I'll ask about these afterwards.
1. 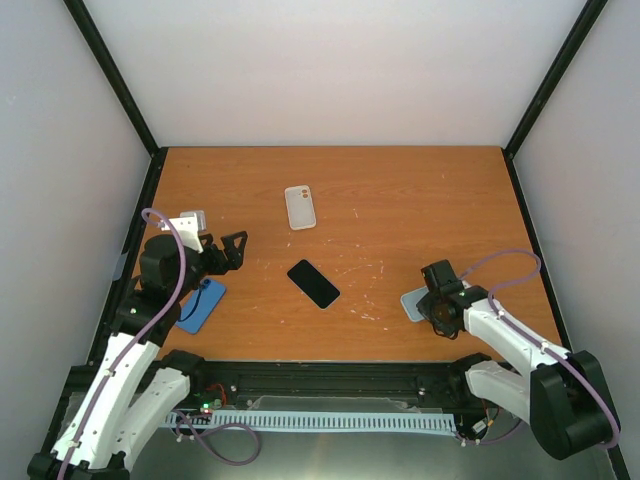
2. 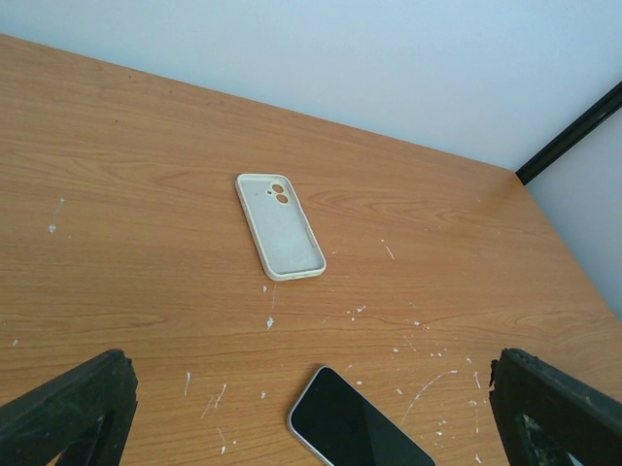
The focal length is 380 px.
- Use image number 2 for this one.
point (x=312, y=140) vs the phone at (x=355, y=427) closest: phone at (x=355, y=427)
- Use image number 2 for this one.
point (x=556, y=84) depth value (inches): 28.3
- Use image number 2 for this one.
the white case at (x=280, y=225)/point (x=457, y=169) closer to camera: white case at (x=280, y=225)
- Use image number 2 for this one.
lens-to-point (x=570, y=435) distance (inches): 2.6
